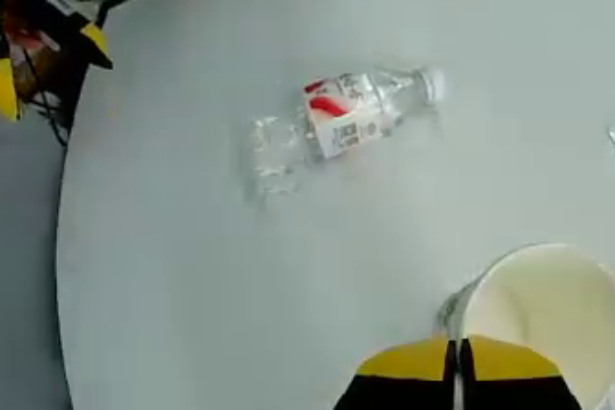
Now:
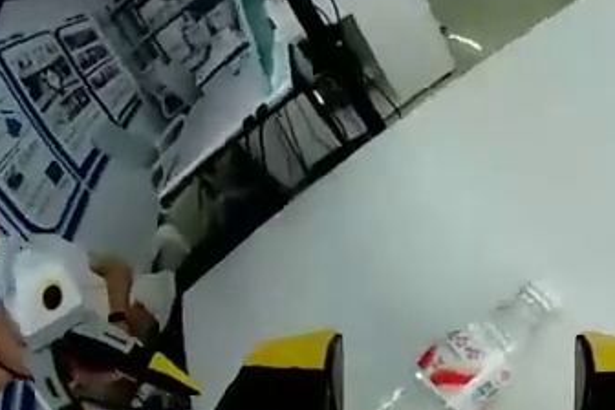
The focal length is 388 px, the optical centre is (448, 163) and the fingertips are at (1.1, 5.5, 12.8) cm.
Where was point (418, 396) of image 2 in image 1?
[289, 123]
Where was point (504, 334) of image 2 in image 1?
[386, 96]
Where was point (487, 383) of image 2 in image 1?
[353, 125]
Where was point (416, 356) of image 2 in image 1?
[306, 82]
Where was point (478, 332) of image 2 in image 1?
[367, 82]
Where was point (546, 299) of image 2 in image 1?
[433, 89]
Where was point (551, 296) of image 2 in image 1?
[438, 88]
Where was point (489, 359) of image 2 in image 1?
[364, 105]
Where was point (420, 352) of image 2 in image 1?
[311, 81]
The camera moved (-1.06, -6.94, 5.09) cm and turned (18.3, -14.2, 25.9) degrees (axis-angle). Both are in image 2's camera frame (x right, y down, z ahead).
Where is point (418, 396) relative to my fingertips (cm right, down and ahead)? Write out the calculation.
Same point in image 1: (289, 123)
Lens distortion: too large to triangulate
Estimated depth ≈ 22.7 cm
Right of the camera ≈ -2.1 cm
Down from the camera ≈ 15.8 cm
From the fingertips = (right, down, depth) - fingertips = (-2.1, 15.8, 22.7) - (1.1, 5.5, 12.8) = (-3.2, 10.3, 9.9) cm
Between the fingers? no
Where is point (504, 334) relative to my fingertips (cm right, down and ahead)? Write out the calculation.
Same point in image 1: (386, 96)
Lens distortion: too large to triangulate
Estimated depth ≈ 24.5 cm
Right of the camera ≈ 3.8 cm
Down from the camera ≈ 11.7 cm
From the fingertips = (right, down, depth) - fingertips = (3.8, 11.7, 24.5) - (1.1, 5.5, 12.8) = (2.7, 6.2, 11.7) cm
Between the fingers? no
